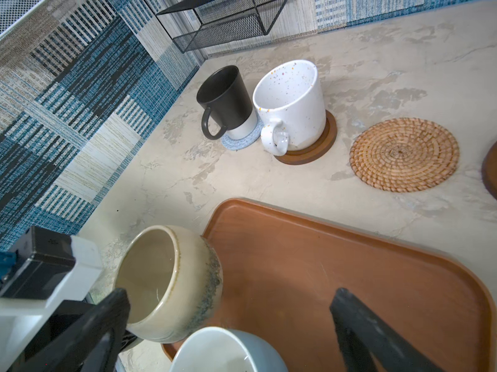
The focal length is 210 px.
how far forward must the claw go to be level with the tray at [355, 245]
(in millimetres) -> 120 mm
Looking at the gripper, is the tray at [355, 245] off to its left or its right? -> right
